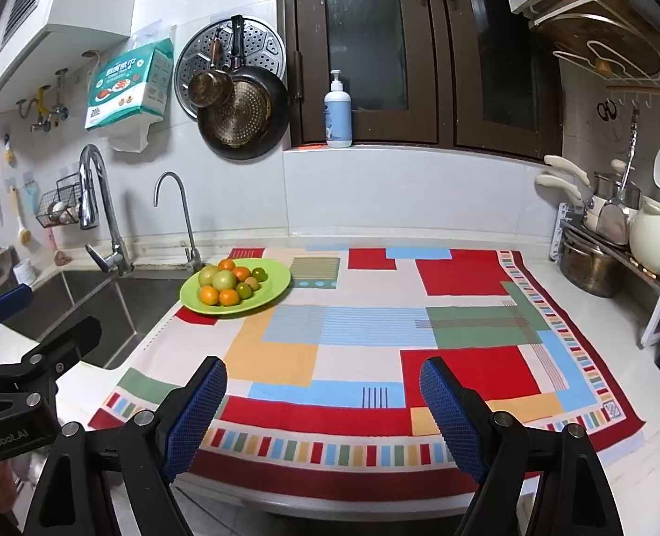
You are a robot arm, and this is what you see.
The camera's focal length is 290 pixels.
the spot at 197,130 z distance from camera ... 60.2 centimeters.
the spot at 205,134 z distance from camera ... 57.5 centimeters.
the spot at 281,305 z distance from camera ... 49.4 centimeters.
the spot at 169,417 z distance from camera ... 6.7 centimeters.
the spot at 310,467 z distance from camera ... 22.6 centimeters.
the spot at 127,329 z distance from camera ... 45.7 centimeters.
